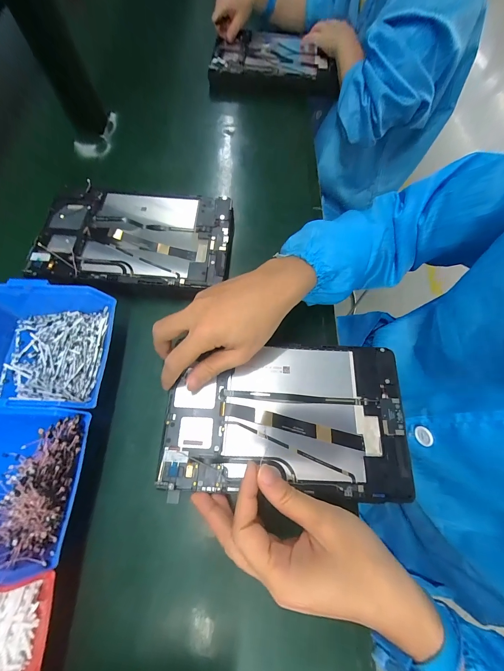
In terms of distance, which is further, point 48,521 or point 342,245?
point 342,245

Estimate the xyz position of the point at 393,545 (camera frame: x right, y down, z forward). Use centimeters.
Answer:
(17.7, 26.2, 34.8)

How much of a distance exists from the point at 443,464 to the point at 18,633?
384 mm

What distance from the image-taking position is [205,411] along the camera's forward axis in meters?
0.28

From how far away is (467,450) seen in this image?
0.24m

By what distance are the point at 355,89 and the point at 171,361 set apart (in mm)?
493

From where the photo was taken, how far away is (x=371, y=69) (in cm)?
37.8

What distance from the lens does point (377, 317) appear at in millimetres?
484

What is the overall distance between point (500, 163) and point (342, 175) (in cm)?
39.3

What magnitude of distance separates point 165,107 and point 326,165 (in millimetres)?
354

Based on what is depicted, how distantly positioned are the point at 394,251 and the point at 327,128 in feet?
1.23

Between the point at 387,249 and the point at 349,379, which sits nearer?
the point at 349,379

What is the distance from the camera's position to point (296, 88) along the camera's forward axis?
0.50 m

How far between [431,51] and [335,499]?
1.939 feet

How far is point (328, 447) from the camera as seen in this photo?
0.908 feet

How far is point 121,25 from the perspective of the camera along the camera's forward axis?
45.9cm

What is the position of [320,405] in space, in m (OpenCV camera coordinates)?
(0.071, 0.073, 0.291)

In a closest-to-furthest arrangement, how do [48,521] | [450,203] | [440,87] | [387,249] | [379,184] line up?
[48,521] < [450,203] < [387,249] < [440,87] < [379,184]

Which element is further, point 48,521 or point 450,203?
point 450,203

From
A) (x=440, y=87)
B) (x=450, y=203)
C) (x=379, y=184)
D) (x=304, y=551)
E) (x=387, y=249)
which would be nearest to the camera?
(x=304, y=551)

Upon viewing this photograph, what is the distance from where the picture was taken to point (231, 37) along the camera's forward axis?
20.23 inches

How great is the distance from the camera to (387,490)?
0.855 feet

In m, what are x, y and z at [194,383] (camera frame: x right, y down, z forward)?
(-0.057, 0.048, 0.275)
